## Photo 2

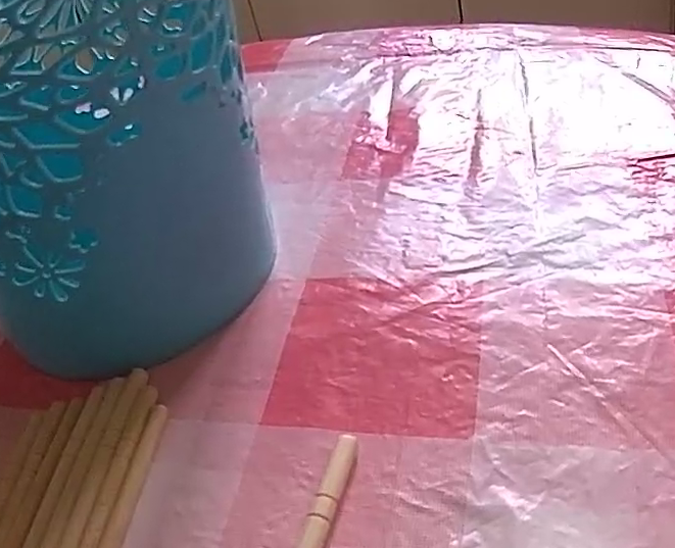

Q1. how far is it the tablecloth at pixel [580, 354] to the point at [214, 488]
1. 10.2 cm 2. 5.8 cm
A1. 1.

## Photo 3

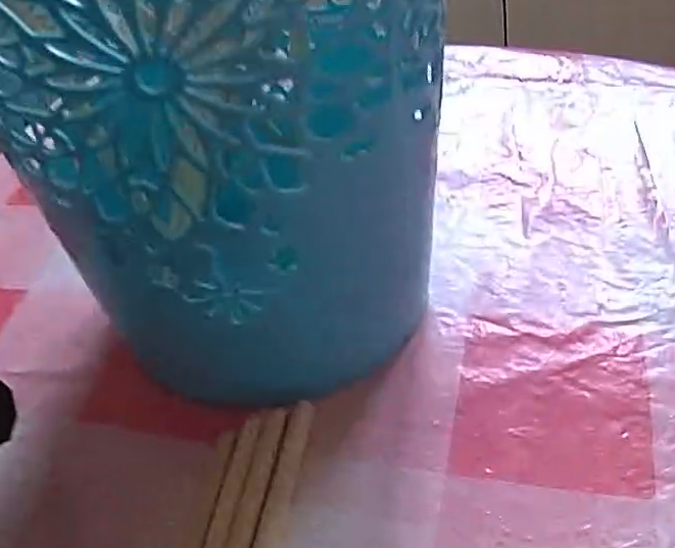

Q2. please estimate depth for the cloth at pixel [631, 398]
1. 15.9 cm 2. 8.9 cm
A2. 1.

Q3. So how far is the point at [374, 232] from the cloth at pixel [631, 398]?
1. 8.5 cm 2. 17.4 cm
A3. 1.

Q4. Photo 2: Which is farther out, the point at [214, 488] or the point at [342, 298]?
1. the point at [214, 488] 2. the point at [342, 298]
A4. 2.

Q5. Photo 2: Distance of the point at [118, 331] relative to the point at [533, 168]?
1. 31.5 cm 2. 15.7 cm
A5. 2.

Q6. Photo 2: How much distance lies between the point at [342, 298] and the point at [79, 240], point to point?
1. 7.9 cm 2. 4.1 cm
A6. 1.

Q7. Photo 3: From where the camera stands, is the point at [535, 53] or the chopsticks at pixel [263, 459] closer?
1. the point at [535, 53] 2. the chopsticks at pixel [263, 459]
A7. 2.

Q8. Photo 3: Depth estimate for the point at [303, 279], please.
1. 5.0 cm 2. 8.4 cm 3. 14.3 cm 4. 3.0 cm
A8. 3.

